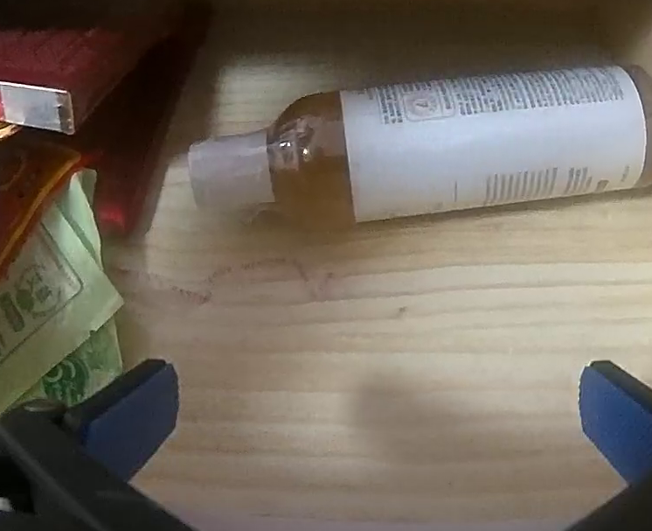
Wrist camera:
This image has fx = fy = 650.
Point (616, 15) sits 263 mm from the camera.
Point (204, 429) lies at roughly 212 mm from the camera.
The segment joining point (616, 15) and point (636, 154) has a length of 95 mm.
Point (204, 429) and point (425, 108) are 131 mm apart.
